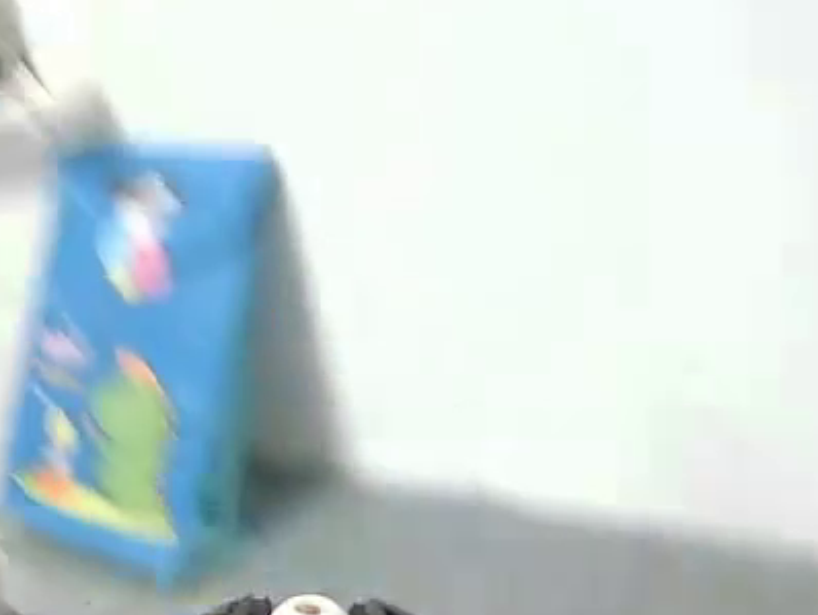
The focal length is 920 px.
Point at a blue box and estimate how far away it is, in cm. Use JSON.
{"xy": [159, 358], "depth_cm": 59.6}
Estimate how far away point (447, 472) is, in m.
0.61
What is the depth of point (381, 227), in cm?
55.7
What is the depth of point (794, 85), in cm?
40.9
